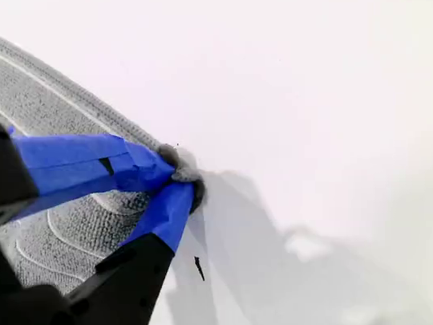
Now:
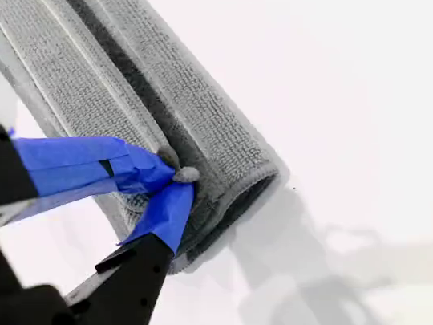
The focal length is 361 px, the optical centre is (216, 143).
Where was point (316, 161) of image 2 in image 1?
out of view
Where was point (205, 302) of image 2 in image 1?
out of view
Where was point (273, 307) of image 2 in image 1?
out of view
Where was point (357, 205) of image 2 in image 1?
out of view
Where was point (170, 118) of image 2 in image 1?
out of view
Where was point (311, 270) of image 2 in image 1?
out of view
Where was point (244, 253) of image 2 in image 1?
out of view
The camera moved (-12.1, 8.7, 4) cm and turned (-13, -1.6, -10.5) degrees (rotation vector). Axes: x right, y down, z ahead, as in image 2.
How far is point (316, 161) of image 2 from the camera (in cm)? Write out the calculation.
Match in image 1: out of view, so can't triangulate
Depth by eye ≈ 15.6 cm
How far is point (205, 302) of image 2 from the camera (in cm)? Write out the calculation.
Match in image 1: out of view, so can't triangulate
Depth by eye ≈ 19.8 cm
